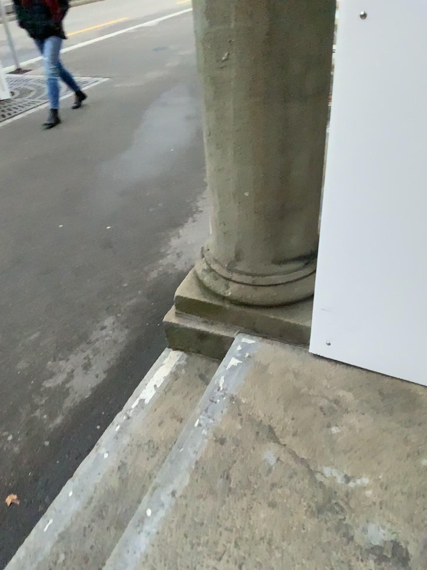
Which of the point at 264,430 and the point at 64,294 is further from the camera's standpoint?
the point at 64,294

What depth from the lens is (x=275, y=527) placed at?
122 centimetres

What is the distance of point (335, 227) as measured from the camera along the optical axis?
136 centimetres

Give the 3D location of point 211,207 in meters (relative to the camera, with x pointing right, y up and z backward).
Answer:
(0.00, 0.26, -1.68)

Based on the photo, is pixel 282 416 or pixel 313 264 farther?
pixel 313 264

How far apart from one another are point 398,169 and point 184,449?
3.27ft

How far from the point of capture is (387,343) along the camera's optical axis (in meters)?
1.51

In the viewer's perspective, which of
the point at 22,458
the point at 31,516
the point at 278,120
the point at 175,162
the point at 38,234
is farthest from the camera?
the point at 175,162

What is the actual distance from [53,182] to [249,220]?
8.74ft

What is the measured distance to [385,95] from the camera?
1.10m

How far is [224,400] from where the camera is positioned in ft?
5.13

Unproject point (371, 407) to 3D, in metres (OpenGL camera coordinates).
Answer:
(0.50, -0.41, -1.49)

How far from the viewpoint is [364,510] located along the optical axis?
1.24 metres

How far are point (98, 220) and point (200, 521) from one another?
2.31 m

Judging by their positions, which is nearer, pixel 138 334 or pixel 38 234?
pixel 138 334

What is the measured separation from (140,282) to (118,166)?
174 centimetres

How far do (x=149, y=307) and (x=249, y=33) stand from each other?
4.67ft

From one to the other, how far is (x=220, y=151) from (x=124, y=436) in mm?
1039

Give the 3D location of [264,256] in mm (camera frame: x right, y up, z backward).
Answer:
(187, 82, -1689)

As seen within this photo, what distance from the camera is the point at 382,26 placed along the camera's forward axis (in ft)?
3.38

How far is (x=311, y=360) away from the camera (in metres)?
1.68

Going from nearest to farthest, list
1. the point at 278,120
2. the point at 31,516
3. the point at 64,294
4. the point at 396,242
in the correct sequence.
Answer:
the point at 396,242, the point at 278,120, the point at 31,516, the point at 64,294

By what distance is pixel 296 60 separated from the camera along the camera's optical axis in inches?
51.9
